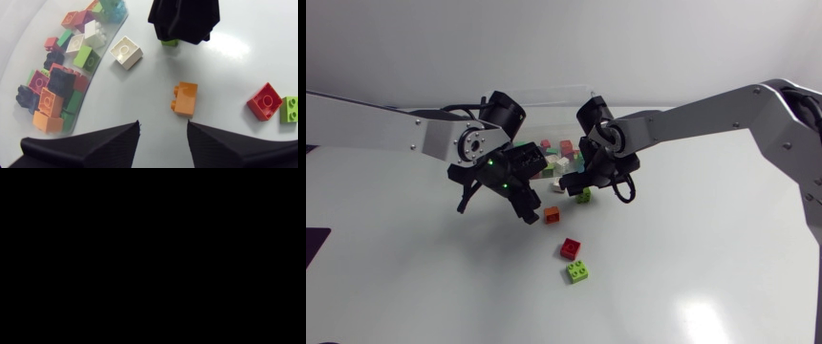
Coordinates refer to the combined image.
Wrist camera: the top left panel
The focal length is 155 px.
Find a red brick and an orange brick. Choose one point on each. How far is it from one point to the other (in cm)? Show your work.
Red brick: pixel (265, 101), depth ≈ 15.1 cm
Orange brick: pixel (184, 99), depth ≈ 15.7 cm
Difference in the image plane ≈ 9.7 cm
Depth difference = 15.7 - 15.1 = 0.6 cm
Total distance = √(difference in the image plane² + depth difference²) = √(9.7² + 0.6²) = 9.7 cm
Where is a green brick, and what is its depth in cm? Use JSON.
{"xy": [293, 110], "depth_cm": 13.6}
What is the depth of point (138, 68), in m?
0.21
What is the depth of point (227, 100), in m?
0.17
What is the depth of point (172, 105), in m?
0.17
